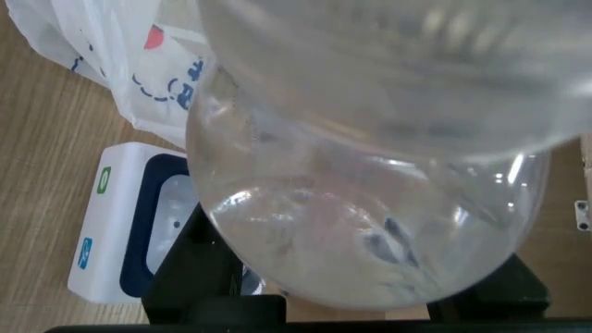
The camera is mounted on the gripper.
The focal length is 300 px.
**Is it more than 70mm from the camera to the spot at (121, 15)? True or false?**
true

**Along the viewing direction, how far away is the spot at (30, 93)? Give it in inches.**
7.7in

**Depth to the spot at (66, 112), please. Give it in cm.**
20.6cm

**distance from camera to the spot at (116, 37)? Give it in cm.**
14.7cm

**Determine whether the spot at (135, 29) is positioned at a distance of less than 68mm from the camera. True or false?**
false

